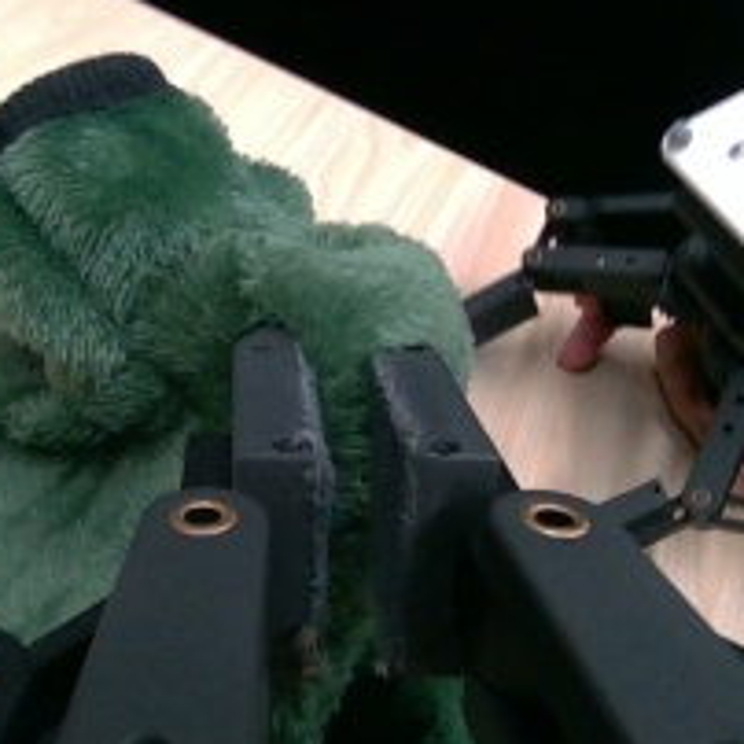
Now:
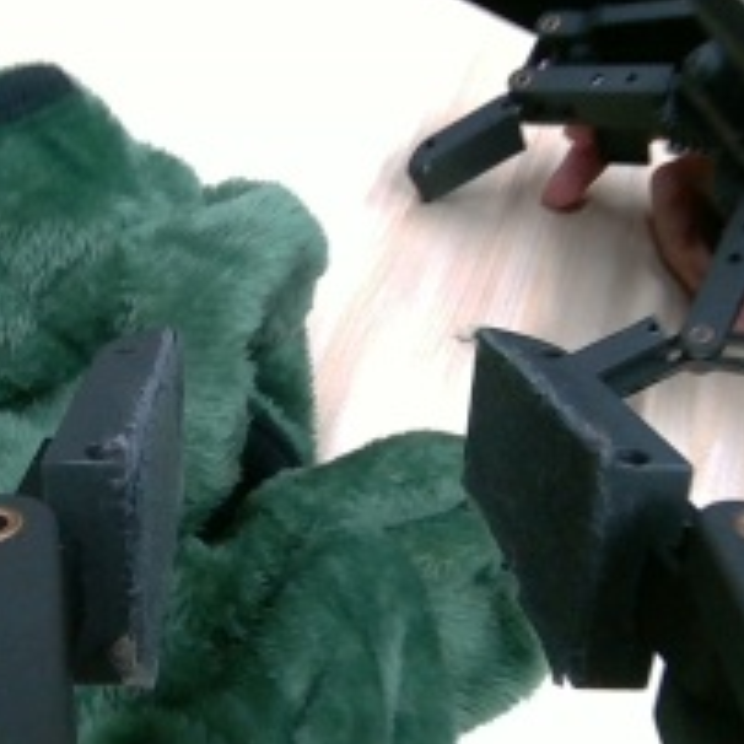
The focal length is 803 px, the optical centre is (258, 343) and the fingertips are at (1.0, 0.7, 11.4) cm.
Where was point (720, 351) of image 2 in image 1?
[719, 512]
